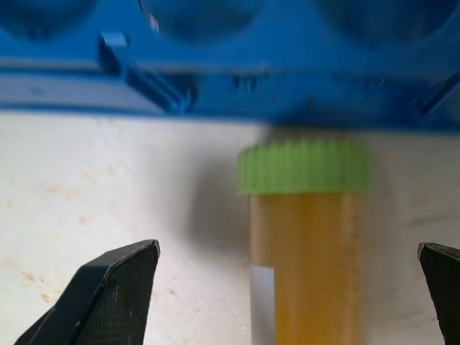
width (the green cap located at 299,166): 0.013 meters
